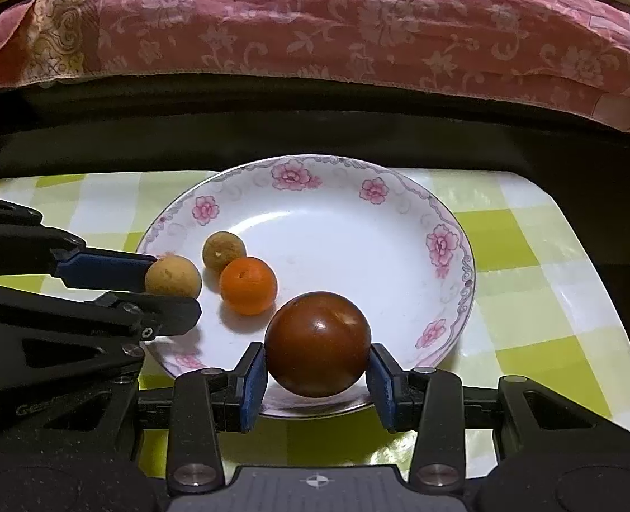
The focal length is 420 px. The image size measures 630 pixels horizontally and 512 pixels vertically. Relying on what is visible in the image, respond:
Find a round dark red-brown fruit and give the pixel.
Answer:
(318,344)

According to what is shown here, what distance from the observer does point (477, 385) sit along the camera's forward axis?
189mm

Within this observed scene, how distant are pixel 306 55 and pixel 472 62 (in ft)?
0.401

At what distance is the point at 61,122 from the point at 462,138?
0.335 m

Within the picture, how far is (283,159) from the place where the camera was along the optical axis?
0.274 metres

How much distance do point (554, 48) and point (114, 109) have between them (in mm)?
355

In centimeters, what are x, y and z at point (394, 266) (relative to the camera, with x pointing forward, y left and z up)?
(23.7, -4.6, -0.6)

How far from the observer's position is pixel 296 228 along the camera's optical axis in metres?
0.263

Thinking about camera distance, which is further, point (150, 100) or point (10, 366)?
point (150, 100)

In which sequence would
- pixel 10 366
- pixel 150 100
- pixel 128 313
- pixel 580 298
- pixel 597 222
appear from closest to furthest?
1. pixel 10 366
2. pixel 128 313
3. pixel 580 298
4. pixel 150 100
5. pixel 597 222

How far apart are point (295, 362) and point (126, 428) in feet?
0.235

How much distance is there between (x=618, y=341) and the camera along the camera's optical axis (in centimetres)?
19.5

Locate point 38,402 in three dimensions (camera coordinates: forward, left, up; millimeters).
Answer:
(77, 65, -34)

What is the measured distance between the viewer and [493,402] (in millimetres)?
84

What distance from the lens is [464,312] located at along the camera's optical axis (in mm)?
180

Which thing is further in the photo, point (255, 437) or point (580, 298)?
point (580, 298)

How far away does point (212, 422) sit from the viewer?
0.075 m

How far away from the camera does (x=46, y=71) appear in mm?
270
